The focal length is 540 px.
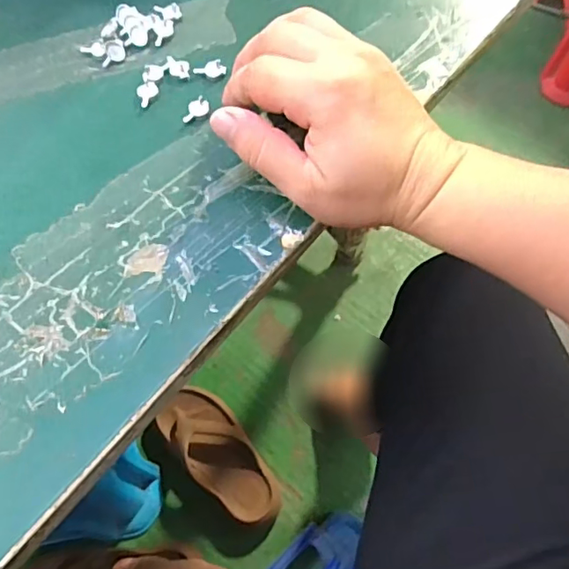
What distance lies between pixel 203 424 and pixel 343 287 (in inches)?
14.86

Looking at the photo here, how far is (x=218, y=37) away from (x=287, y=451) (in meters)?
0.75

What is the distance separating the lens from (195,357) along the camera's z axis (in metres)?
0.24

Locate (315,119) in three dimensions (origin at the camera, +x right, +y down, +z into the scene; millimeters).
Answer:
(13, -71, 231)

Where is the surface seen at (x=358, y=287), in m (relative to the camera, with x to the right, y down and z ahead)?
(0.144, 0.006, 1.048)

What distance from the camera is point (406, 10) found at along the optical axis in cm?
32.5

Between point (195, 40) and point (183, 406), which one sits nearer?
point (195, 40)

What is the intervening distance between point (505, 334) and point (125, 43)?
0.35 metres

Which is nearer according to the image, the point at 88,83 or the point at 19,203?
the point at 19,203

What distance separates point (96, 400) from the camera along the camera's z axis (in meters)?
0.23

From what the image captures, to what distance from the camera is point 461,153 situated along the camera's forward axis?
24.6 cm

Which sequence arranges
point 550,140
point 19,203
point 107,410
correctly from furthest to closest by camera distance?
point 550,140
point 19,203
point 107,410

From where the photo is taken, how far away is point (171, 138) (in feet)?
0.95

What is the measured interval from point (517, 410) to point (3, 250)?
38.0cm

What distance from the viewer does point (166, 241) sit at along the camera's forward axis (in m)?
0.26

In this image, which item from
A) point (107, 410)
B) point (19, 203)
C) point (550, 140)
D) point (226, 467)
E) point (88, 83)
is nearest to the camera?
point (107, 410)

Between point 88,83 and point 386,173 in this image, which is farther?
point 88,83

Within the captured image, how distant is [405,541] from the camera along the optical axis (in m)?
0.42

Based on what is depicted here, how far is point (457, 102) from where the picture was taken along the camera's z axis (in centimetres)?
120.6

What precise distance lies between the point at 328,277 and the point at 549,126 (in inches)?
25.13

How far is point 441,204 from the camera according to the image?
9.54 inches

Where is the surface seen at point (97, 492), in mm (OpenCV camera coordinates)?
(-259, 288, 738)

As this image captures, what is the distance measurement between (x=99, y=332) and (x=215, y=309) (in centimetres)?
5.3
